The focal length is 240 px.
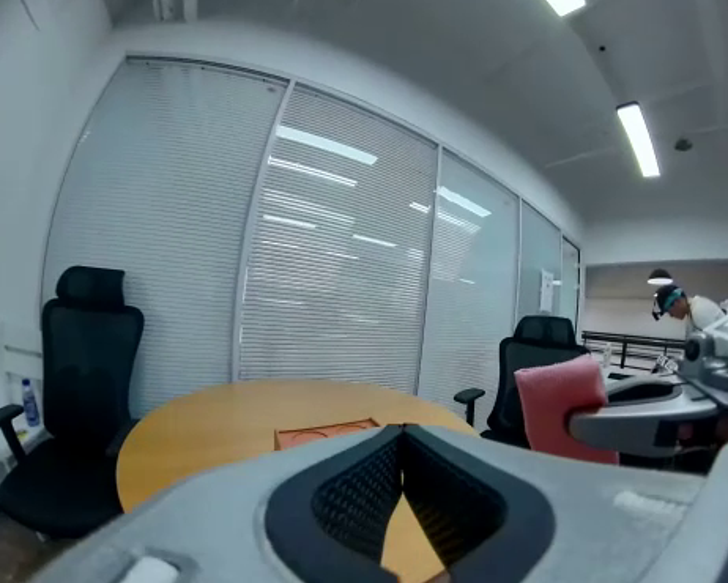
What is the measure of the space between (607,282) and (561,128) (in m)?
2.652

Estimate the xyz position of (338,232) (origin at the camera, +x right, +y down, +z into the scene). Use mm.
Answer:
(-154, -341, 1380)

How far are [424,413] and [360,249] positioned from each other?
0.979m

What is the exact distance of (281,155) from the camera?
1259 millimetres

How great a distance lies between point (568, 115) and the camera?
1.893m

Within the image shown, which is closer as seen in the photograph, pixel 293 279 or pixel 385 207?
pixel 293 279

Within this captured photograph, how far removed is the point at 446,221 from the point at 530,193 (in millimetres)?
1562

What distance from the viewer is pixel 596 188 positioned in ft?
9.028

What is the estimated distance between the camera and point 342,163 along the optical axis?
1.400 metres

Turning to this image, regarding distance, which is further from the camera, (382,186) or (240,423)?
(382,186)

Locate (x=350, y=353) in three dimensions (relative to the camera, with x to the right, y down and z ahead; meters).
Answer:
(-0.084, 0.364, 1.378)

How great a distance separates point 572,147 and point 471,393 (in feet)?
12.044

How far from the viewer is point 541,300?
2.289 m

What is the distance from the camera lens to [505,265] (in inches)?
78.44

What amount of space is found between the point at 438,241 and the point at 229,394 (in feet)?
5.097

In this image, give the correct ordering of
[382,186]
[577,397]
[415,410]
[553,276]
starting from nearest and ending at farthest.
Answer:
[577,397], [415,410], [382,186], [553,276]

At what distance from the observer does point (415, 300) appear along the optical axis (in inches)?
61.95

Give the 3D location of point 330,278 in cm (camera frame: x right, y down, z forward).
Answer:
(-19.1, -7.6, 135.3)

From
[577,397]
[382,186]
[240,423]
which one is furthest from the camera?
[382,186]

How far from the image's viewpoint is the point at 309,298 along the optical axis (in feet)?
4.280

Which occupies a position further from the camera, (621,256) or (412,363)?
(621,256)

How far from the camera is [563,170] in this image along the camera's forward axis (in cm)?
258.6

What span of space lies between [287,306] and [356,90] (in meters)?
1.554
